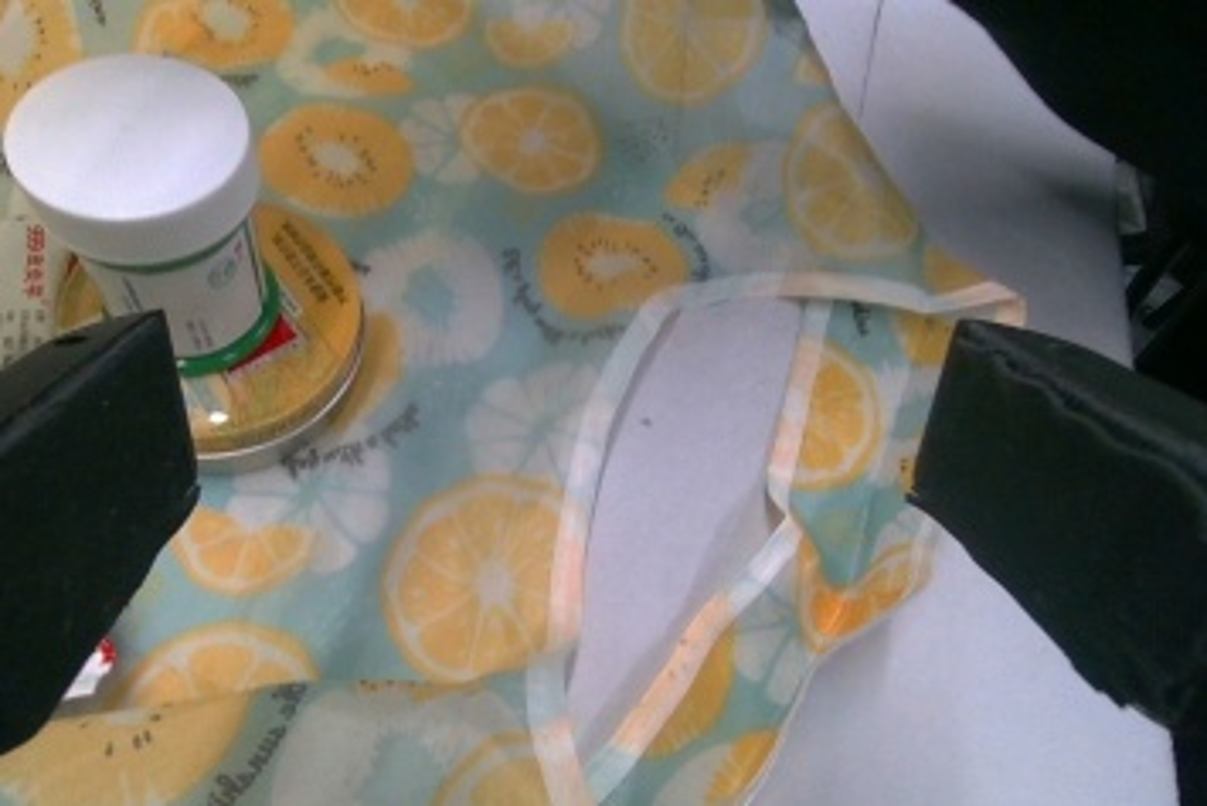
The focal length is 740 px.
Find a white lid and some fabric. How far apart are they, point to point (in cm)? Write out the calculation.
White lid: at (124, 141), depth ≈ 12.9 cm
Fabric: at (576, 164), depth ≈ 24.8 cm
Gap across the image ≈ 9.8 cm
Depth gap = 24.8 − 12.9 = 11.9 cm
Distance = √(gap across the image² + depth gap²) = √(9.8² + 11.9²) = 15.4 cm
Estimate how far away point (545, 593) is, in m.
0.18
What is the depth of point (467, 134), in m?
0.25
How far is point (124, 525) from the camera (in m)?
0.07
